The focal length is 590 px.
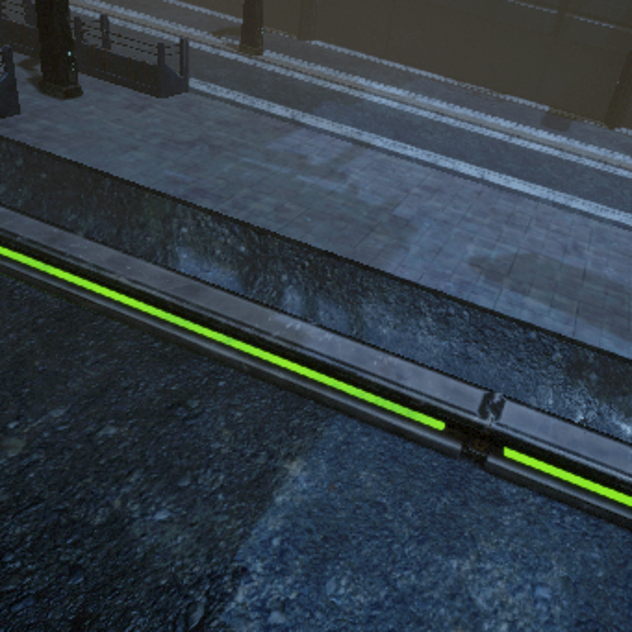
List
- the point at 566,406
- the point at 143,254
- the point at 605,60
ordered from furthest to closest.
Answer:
the point at 605,60 > the point at 143,254 > the point at 566,406

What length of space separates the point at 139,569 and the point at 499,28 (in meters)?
20.1

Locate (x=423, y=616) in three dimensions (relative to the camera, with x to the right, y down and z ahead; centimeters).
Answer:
(112, 301, 609)

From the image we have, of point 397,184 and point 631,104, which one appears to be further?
point 631,104

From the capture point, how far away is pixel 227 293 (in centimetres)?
899

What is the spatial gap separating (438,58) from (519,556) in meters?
19.2

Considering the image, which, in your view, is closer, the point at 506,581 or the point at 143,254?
the point at 506,581

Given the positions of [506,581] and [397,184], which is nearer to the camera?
[506,581]

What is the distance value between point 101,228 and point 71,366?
318 centimetres

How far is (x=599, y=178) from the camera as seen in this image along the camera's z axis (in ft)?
47.1

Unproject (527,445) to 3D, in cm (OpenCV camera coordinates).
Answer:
(265, 161, 718)

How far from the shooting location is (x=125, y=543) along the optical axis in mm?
6557

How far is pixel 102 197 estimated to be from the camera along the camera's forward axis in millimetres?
11009

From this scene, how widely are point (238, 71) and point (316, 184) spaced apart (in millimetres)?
7773

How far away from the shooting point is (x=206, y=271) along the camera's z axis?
33.4ft

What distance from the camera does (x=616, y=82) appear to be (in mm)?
18693

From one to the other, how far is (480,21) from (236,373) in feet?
56.8

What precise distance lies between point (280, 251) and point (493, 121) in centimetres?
1076

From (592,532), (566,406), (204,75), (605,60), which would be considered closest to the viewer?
(592,532)

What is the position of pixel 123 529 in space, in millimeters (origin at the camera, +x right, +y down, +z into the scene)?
(-1915, 2167, 6691)

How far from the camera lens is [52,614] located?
5.97 m

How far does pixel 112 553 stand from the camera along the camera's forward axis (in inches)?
255

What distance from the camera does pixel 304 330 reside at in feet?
27.8
